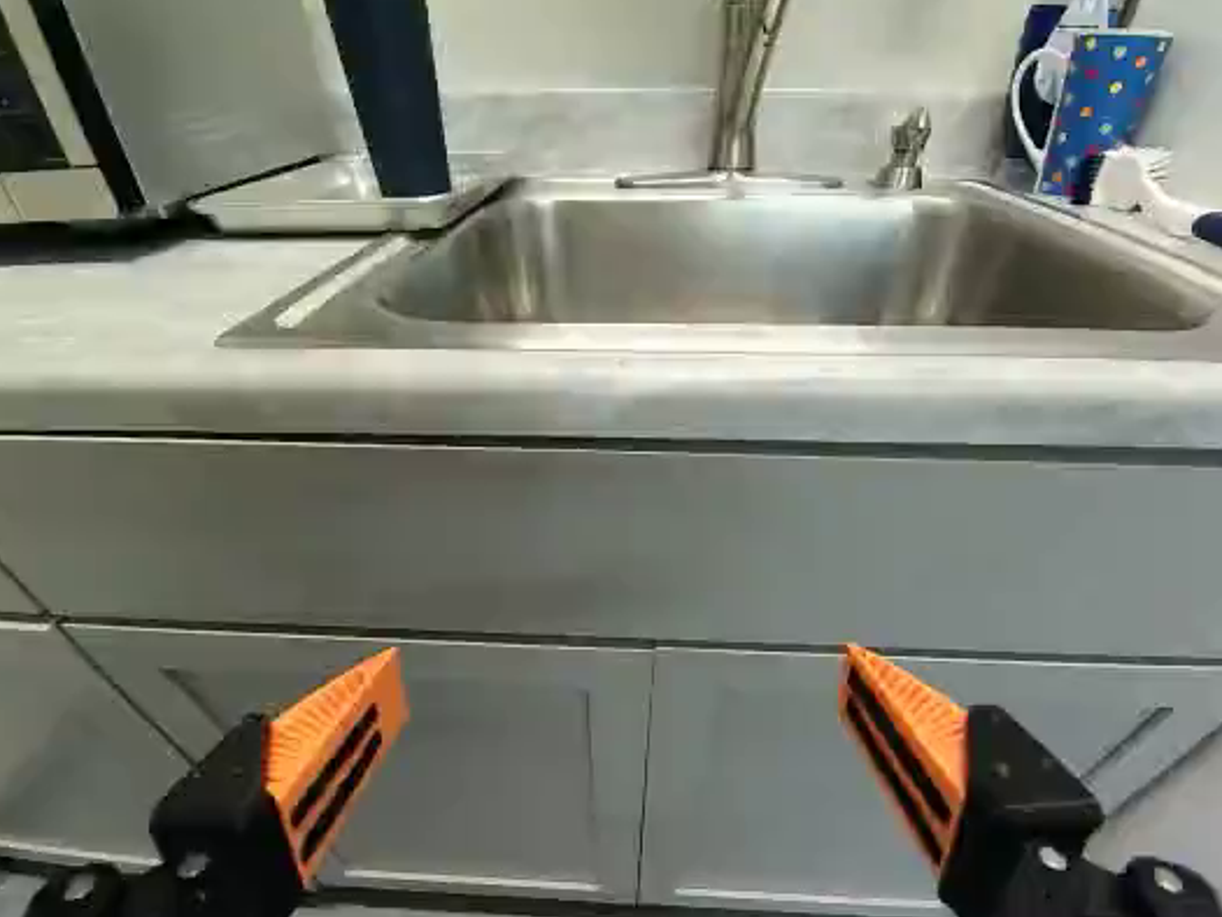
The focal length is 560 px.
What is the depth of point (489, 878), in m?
0.754
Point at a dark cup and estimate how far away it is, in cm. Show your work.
Position in the image: (389, 96)
Edge pixels: (349, 93), (437, 81)
Apparent size = √((437 - 349)² + (93 - 81)²) = 89 px
Real size ≈ 7.6 cm
Depth = focal length · real size / apparent size = 560 · 7.6 / 89 = 47.8 cm
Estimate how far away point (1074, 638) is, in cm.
36.5
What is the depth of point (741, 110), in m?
0.654
